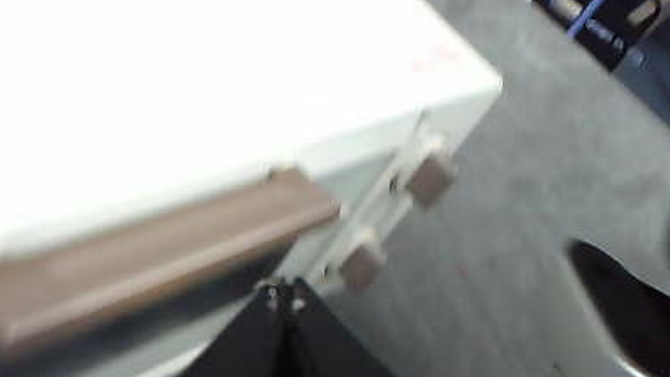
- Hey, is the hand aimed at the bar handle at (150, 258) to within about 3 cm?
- no
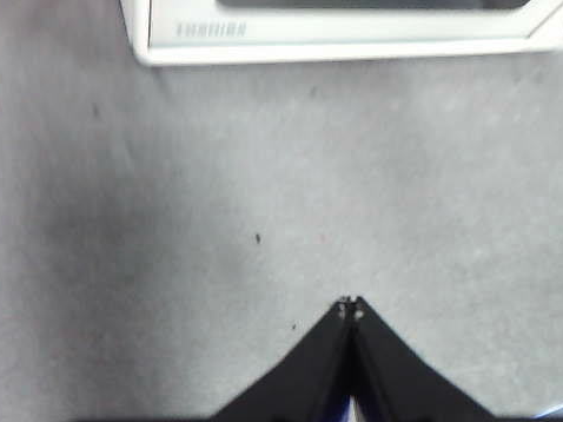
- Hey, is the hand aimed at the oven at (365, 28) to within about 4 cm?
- no
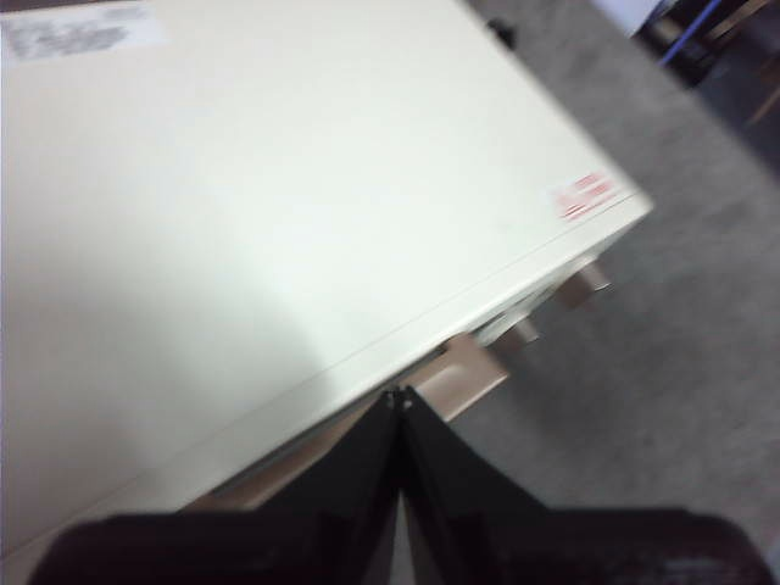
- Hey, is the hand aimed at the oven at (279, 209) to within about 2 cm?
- no
